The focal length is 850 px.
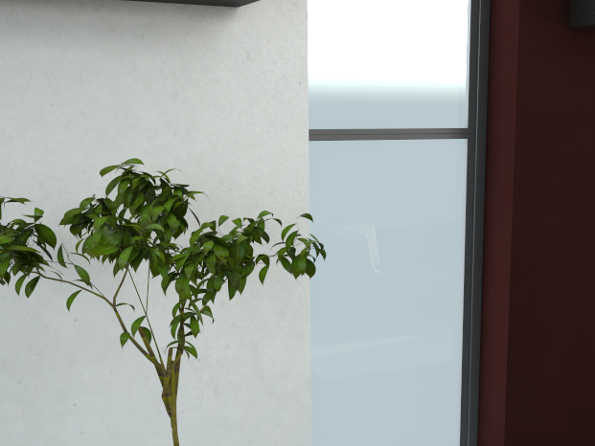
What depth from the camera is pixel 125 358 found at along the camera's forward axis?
289cm

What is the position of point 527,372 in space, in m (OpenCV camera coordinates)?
(0.99, 0.64, 3.56)

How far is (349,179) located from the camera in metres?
3.37

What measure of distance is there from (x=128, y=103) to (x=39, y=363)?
88 centimetres

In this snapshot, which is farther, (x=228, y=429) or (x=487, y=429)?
(x=487, y=429)

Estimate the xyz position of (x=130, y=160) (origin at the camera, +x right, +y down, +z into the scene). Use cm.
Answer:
(-45, -17, 238)

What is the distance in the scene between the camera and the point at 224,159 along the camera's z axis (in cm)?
294

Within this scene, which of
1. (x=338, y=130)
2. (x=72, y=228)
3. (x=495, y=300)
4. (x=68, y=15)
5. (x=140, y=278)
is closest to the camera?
(x=72, y=228)

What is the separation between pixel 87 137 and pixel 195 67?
0.42 metres

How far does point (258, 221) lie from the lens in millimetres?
2371

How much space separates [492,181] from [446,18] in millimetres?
693

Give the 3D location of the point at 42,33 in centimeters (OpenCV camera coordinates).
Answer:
(-76, -57, 268)

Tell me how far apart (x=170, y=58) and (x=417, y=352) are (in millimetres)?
1609

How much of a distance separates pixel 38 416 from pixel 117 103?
1.04 meters

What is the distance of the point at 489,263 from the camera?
3596mm

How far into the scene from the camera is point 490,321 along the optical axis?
3611mm

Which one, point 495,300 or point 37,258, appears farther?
point 495,300

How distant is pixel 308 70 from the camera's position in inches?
128

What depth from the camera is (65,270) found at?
2.79m

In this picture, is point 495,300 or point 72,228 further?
point 495,300

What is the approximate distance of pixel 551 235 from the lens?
3.52m

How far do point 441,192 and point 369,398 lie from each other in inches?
36.1

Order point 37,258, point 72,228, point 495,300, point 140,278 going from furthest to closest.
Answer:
point 495,300, point 140,278, point 72,228, point 37,258
